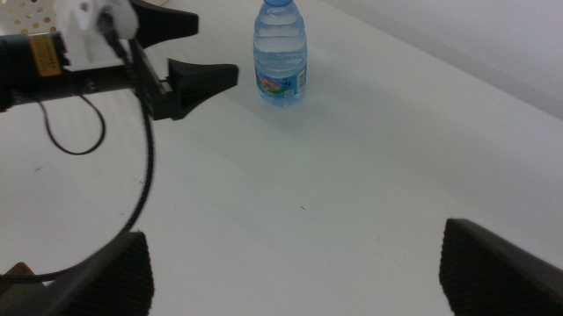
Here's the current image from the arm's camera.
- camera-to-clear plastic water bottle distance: 46cm
